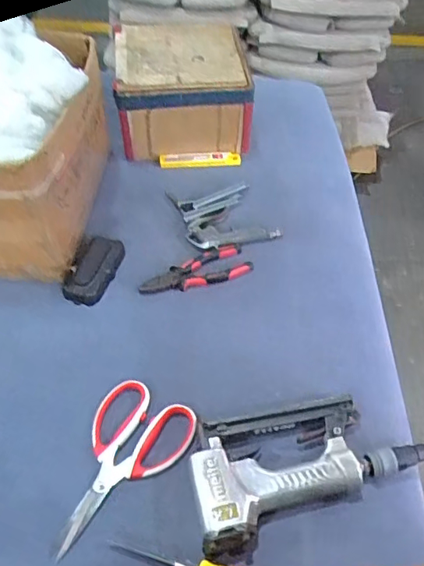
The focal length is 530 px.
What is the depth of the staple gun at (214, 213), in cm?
81.2
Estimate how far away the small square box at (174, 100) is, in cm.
92.0
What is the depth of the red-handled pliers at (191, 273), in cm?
73.3
